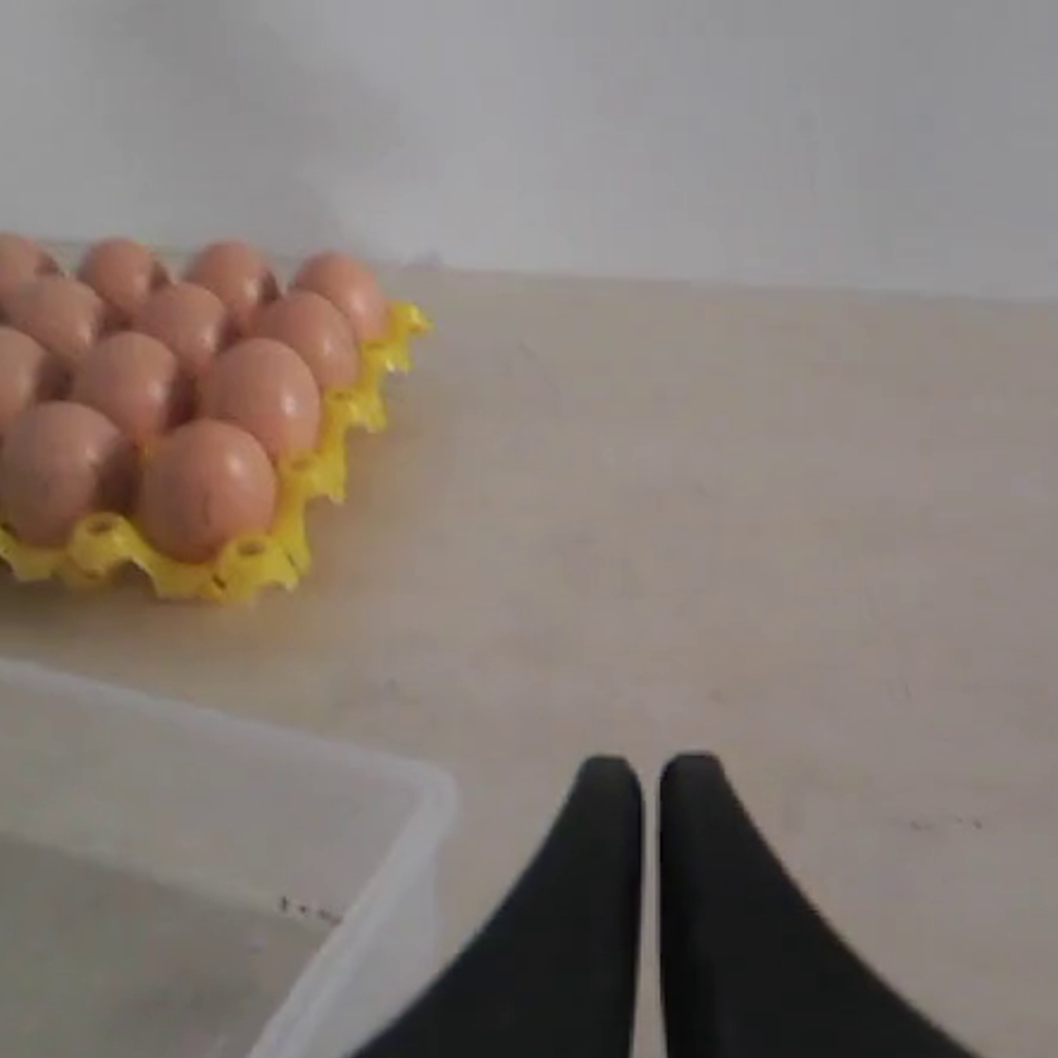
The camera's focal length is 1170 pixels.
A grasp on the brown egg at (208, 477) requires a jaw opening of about 4.6 centimetres.
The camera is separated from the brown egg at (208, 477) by 39.2 centimetres.
